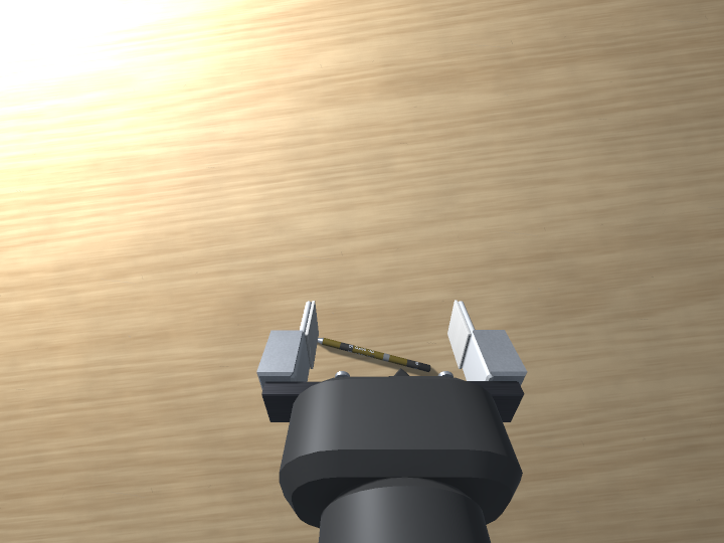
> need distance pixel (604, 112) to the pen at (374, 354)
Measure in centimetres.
Straight line: 39.6 centimetres.
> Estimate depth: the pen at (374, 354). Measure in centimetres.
Around 33.5 centimetres.
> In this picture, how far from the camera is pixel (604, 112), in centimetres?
I'd say 36.3 centimetres.
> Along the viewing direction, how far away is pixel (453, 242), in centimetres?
About 35.3 centimetres from the camera.
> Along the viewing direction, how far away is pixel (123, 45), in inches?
Maybe 15.3 inches.
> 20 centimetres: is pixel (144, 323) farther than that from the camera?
Yes.
